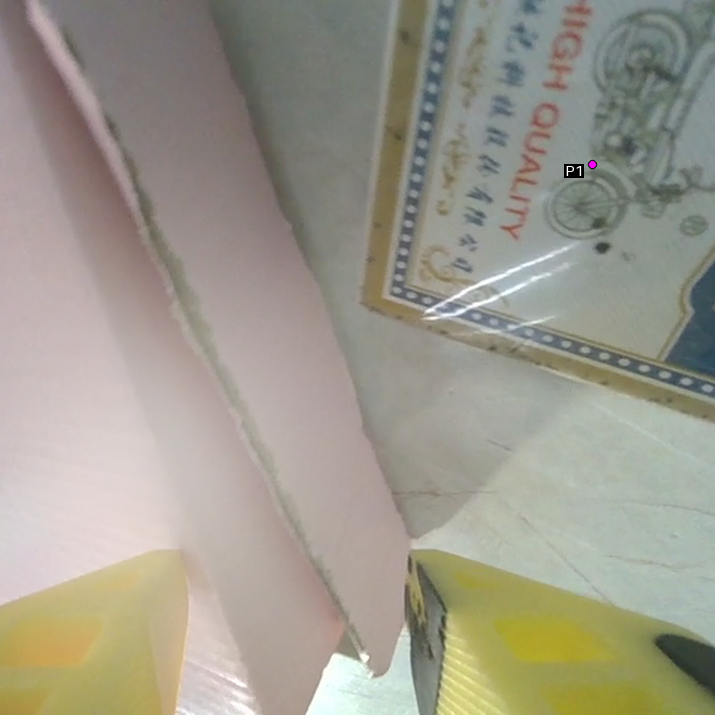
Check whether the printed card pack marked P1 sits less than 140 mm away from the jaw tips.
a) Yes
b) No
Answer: a)
